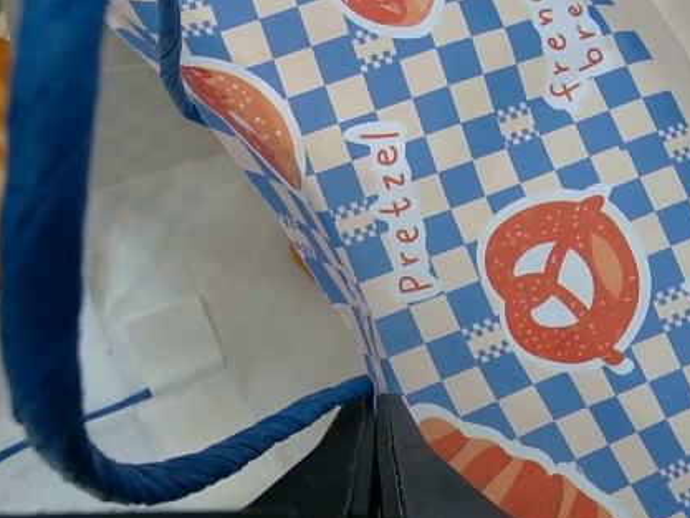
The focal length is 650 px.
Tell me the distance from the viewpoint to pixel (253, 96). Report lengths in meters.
0.185 m
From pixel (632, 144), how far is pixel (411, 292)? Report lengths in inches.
3.4 in
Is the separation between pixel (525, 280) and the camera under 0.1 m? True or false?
false
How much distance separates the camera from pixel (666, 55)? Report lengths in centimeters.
21.0 cm
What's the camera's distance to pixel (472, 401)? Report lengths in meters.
0.173 m
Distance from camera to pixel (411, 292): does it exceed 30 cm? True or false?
false
